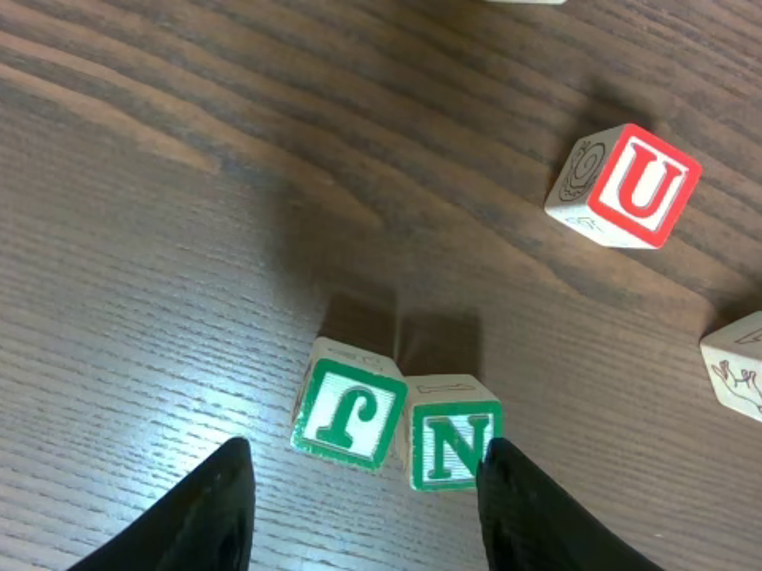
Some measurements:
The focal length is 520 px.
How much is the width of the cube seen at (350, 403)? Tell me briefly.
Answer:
Probably around 0.031 m.
